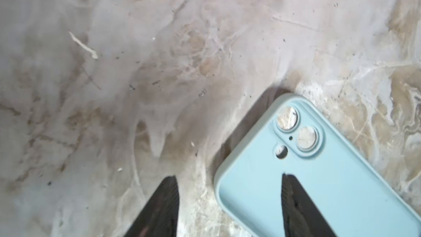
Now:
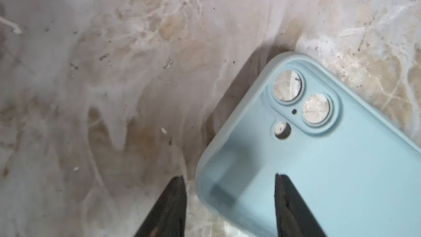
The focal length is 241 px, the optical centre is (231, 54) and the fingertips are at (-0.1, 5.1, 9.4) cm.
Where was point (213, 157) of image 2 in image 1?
[228, 168]
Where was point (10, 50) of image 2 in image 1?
[86, 70]
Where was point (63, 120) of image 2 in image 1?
[117, 129]
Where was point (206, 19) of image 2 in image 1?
[234, 62]
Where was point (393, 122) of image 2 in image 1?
[360, 152]
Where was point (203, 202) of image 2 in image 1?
[220, 205]
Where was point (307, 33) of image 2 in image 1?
[303, 80]
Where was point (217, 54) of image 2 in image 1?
[239, 89]
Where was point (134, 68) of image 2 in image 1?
[177, 93]
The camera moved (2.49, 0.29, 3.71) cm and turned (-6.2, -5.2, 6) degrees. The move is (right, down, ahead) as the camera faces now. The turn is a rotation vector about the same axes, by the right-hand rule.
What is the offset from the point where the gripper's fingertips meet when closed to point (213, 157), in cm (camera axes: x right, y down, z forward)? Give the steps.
In image 1: (228, 168)
Lens distortion: small
Corrected for the turn = (228, 168) rotated by (6.2, 5.2, -6) degrees = (260, 137)
Shift in x = 260 − 213 = 47 px
Pixels from centre = 260 − 231 = 29 px
Depth = (focal length × move right − pixels from centre × move ahead) ÷ shift = (241 × 2.49 − 29 × 3.71) ÷ 47 = (600.09 − 107.59) ÷ 47 = 492.5 ÷ 47 = 10.5 cm
Right of the camera ≈ -0.8 cm
Down from the camera ≈ 4.2 cm
Offset = (right, down, depth) − fingertips = (-0.8, 4.2, 10.5) − (-0.1, 5.1, 9.4) = (-0.7, -0.9, 1.1) cm
Between the fingers? maybe
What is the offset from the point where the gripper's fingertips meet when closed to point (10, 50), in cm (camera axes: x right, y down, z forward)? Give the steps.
In image 1: (86, 70)
Lens distortion: small
Corrected for the turn = (86, 70) rotated by (6.2, 5.2, -6) degrees = (116, 57)
Shift in x = 116 − 10 = 106 px
Pixels from centre = 116 − 231 = -115 px
Depth = (focal length × move right − pixels from centre × move ahead) ÷ shift = (241 × 2.49 − (-115) × 3.71) ÷ 106 = (600.09 − (-426.65)) ÷ 106 = 1026.74 ÷ 106 = 9.7 cm
Right of the camera = (x − centre x) × depth ÷ focal length = (10 − 231) × 9.7 ÷ 241 = -8.9 cm
Down from the camera = (y − centre y) × depth ÷ focal length = (50 − 54) × 9.7 ÷ 241 = -0.2 cm
Offset = (right, down, depth) − fingertips = (-8.9, -0.2, 9.7) − (-0.1, 5.1, 9.4) = (-8.8, -5.3, 0.3) cm
Between the fingers? no
